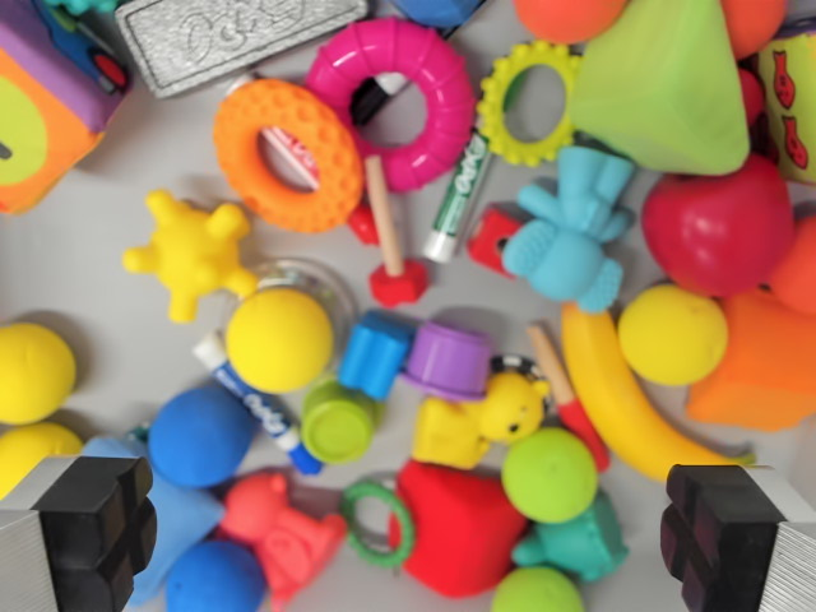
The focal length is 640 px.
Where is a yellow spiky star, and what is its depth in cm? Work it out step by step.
Location: (191, 251)
Opposite edges: (189, 203), (189, 321)
Apparent size = 321 - 203 = 118 px
Physical size ≈ 6.8 cm
Distance = focal length * physical size / apparent size = 640 * 6.8 / 118 = 36.9 cm
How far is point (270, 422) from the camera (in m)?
0.429
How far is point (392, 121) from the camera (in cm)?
38.2
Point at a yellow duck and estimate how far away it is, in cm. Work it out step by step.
Location: (482, 418)
Opposite edges: (413, 446), (544, 400)
Apparent size = sqrt((544 - 413)^2 + (446 - 400)^2) = 139 px
Physical size ≈ 9.1 cm
Distance = focal length * physical size / apparent size = 640 * 9.1 / 139 = 41.9 cm
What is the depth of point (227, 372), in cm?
41.6
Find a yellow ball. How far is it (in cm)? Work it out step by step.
Location: (278, 338)
Opposite edges: (226, 341), (334, 341)
Apparent size = 334 - 226 = 108 px
Physical size ≈ 6.2 cm
Distance = focal length * physical size / apparent size = 640 * 6.2 / 108 = 36.7 cm
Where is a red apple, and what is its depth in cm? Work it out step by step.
Location: (718, 227)
Opposite edges: (706, 176), (737, 292)
Apparent size = sqrt((737 - 706)^2 + (292 - 176)^2) = 120 px
Physical size ≈ 6.7 cm
Distance = focal length * physical size / apparent size = 640 * 6.7 / 120 = 35.7 cm
